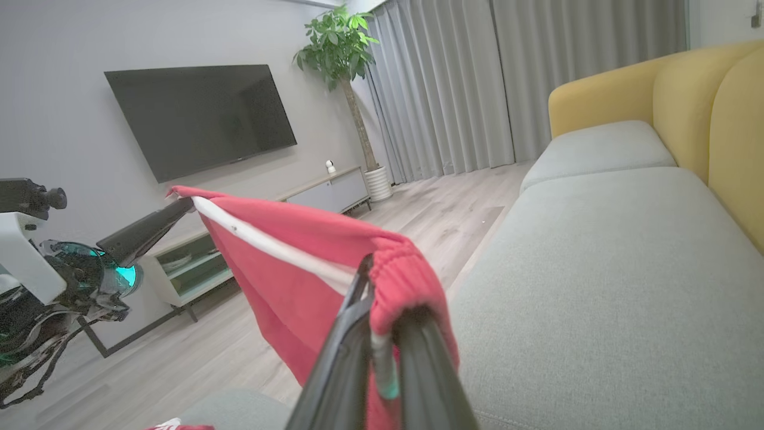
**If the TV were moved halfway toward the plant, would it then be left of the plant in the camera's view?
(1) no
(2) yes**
(2)

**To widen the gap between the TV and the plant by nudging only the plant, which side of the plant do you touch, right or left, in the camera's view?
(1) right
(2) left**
(2)

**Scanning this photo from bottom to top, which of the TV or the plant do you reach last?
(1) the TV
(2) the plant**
(2)

